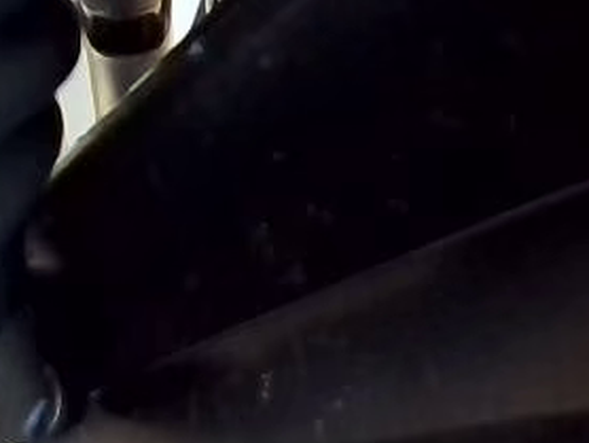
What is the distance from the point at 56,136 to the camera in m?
0.072

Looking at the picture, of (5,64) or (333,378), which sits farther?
(333,378)

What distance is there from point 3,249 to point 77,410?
0.044m

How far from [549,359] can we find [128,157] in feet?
0.178

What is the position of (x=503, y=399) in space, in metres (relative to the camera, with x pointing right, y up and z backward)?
(0.021, -0.018, -0.070)

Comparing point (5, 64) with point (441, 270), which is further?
point (441, 270)

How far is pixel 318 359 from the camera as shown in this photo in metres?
0.085

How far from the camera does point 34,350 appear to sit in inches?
3.85

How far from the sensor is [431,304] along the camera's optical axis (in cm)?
7.9

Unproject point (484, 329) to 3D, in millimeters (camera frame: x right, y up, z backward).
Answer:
(20, -12, -74)

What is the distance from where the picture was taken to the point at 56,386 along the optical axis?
105mm

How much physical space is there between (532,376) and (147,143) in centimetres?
5.2

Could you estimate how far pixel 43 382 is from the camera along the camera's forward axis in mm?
101

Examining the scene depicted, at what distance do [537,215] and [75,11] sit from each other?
0.053m

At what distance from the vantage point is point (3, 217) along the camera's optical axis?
0.070m

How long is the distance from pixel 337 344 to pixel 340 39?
36 mm

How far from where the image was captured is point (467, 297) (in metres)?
0.077

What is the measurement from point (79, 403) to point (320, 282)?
50 millimetres

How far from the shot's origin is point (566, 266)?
73mm

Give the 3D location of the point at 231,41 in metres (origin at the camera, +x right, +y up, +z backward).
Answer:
(-0.007, 0.020, -0.076)
